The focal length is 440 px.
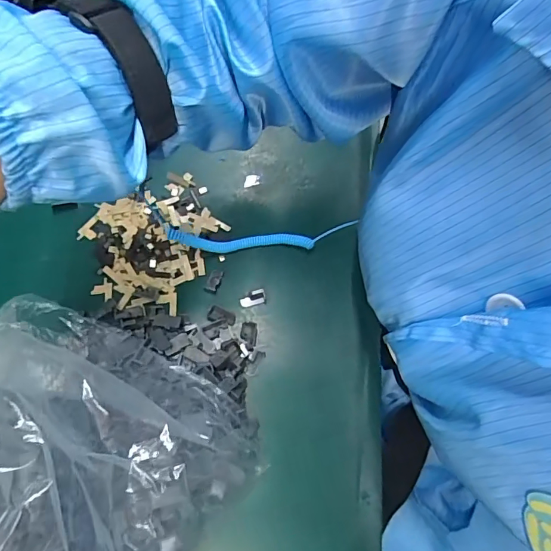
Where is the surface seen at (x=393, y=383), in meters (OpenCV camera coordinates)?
(0.099, 0.090, 0.367)

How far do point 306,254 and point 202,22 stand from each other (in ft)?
0.666

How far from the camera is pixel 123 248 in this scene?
37.9 cm

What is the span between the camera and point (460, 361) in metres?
0.249

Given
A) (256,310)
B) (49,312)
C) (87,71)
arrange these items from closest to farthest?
(87,71), (49,312), (256,310)

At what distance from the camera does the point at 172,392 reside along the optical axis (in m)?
0.327

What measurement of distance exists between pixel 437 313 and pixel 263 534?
0.204 m

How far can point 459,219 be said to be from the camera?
0.250 meters

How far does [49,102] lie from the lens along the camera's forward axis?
0.174 meters

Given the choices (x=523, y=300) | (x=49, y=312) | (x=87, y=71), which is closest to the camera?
(x=87, y=71)

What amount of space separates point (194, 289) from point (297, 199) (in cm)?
12.9

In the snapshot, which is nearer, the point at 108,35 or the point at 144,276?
the point at 108,35

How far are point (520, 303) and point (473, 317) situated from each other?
0.076 feet

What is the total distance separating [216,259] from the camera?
384 millimetres

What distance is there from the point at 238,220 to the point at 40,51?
240mm

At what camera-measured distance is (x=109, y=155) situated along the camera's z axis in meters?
0.197

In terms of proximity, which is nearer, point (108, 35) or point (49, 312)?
point (108, 35)

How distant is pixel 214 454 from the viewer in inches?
12.11

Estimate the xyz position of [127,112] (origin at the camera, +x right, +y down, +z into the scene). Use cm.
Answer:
(-7.0, -7.7, 20.9)

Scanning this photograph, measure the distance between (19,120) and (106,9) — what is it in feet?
0.254

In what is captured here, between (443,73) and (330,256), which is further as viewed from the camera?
(330,256)

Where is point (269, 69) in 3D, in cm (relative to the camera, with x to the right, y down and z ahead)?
(-0.3, -10.9, 23.3)

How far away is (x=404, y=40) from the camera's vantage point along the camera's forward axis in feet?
0.668
